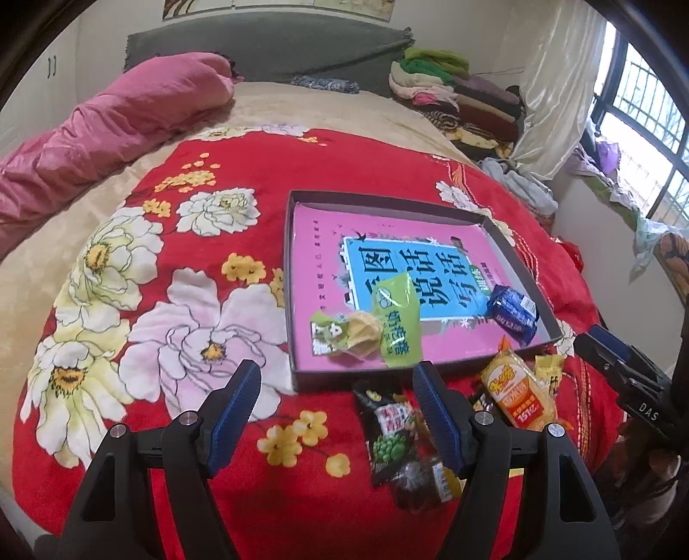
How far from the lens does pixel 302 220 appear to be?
29.9 centimetres

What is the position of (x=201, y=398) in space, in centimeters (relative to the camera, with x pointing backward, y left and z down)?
(-15.3, 9.3, 7.0)

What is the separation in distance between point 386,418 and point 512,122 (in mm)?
2056

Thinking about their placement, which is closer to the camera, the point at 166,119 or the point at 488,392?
the point at 488,392

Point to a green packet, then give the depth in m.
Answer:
[398,320], 0.212 m

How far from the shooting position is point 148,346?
0.17 meters

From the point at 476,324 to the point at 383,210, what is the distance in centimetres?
18.8

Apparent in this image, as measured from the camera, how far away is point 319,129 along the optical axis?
546 millimetres

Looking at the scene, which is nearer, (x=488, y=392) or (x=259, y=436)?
(x=259, y=436)

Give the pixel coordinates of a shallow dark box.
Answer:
[289, 276]

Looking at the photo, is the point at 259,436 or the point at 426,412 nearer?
the point at 426,412

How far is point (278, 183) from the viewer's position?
35.8 cm

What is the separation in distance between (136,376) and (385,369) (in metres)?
0.19

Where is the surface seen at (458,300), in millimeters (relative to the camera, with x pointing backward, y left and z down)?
(-270, -130, 6)

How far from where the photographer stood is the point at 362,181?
412 mm

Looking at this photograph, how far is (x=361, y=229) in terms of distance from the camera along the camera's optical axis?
0.32 m

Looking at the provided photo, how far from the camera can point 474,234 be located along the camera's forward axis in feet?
1.17

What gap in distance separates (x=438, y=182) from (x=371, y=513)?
1.787 feet

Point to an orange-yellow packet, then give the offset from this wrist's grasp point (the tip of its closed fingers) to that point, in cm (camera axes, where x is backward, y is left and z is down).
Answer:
(516,394), offset (-3.2, -13.7, 4.2)

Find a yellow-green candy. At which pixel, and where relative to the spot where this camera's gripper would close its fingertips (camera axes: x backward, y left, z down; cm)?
(346, 336), offset (-6.1, -0.6, -0.5)

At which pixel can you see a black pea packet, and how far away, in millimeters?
[387, 435], 150 millimeters

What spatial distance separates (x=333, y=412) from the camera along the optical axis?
17.3cm

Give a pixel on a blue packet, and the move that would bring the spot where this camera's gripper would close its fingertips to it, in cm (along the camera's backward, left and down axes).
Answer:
(513, 311), offset (-11.0, -18.6, -1.7)
